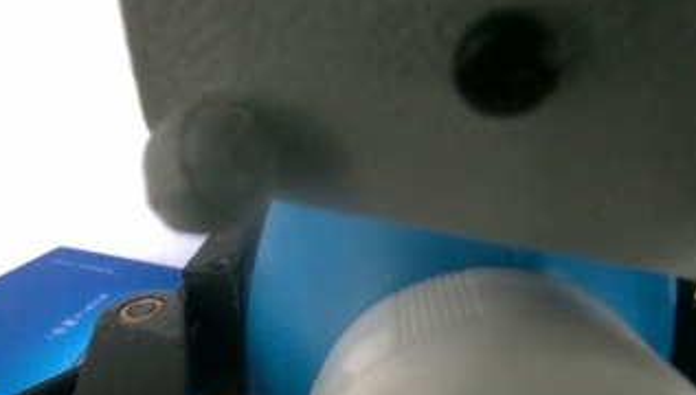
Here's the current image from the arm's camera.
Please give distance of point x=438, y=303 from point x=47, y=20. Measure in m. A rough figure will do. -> Approximately 0.38 m.
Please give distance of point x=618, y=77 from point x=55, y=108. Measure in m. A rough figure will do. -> Approximately 0.40 m.
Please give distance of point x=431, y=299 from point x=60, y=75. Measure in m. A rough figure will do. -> Approximately 0.37 m.
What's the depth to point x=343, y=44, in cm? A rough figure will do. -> Roughly 4 cm from the viewpoint.
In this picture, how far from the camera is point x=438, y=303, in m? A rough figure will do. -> It's about 0.07 m away.
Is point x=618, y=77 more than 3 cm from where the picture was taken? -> Yes
